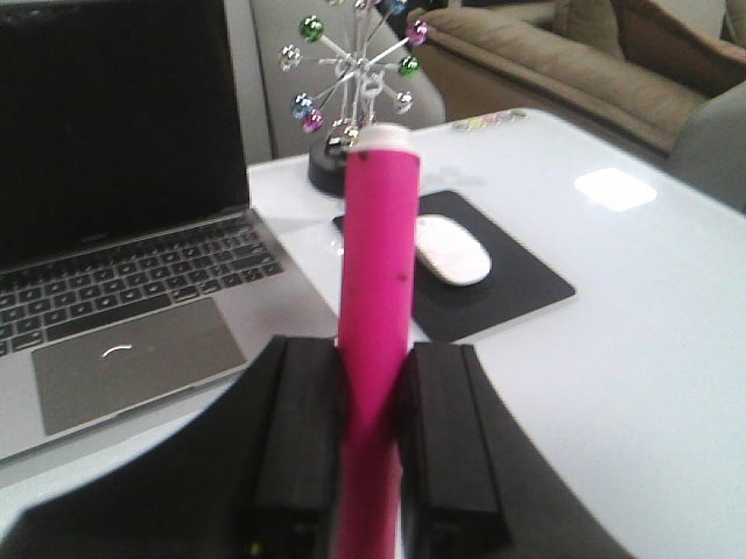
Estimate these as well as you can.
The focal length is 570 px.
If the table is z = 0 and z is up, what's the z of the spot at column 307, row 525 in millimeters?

About 270mm

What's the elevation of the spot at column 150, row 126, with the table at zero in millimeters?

About 107mm

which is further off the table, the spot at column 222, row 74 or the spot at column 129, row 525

The spot at column 129, row 525

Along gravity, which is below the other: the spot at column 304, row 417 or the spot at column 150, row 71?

The spot at column 150, row 71

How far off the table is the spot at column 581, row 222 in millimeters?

About 0mm

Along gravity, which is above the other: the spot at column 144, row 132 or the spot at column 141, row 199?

The spot at column 144, row 132

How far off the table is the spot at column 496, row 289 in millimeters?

About 0mm

